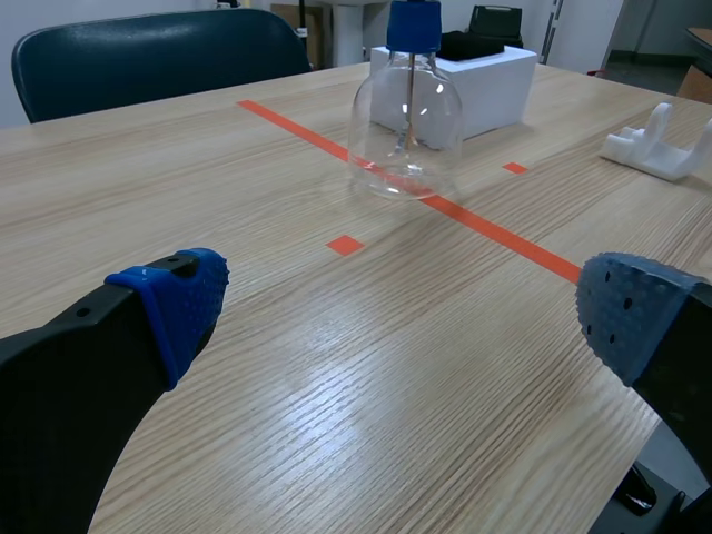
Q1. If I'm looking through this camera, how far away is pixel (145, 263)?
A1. 28.5 cm

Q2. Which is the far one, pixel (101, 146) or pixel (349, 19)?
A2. pixel (349, 19)

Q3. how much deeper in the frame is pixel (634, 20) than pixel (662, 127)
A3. 294.9 cm

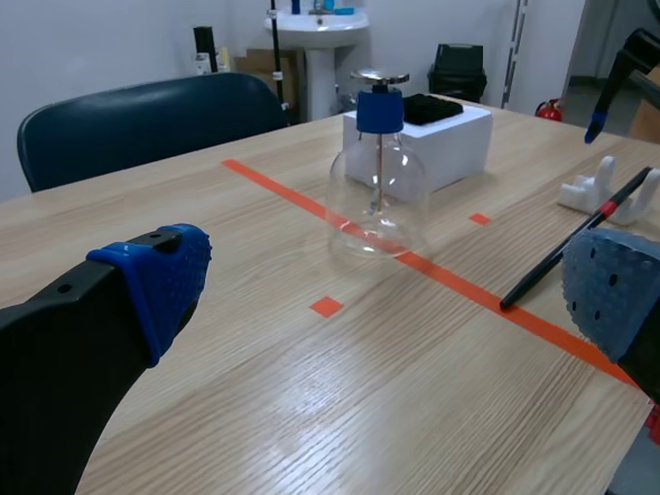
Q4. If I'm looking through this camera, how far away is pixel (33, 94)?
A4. 127.8 cm

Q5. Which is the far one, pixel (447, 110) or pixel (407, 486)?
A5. pixel (447, 110)

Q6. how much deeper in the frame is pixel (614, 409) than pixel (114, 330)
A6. 17.6 cm

